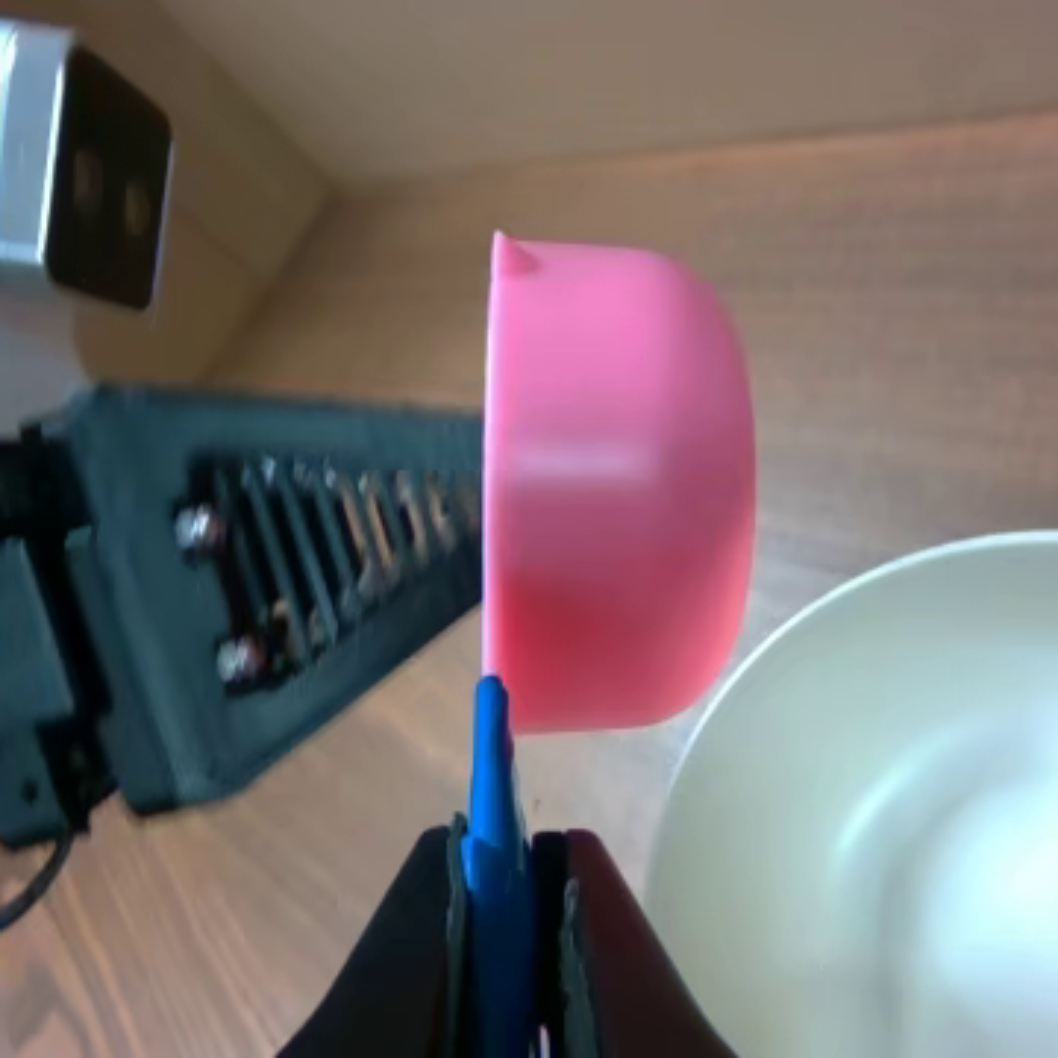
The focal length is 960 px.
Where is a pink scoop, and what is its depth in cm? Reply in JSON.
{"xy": [621, 412], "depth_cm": 10.9}
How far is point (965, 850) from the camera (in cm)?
25.6
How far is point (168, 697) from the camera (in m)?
0.144
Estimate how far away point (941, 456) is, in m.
0.365
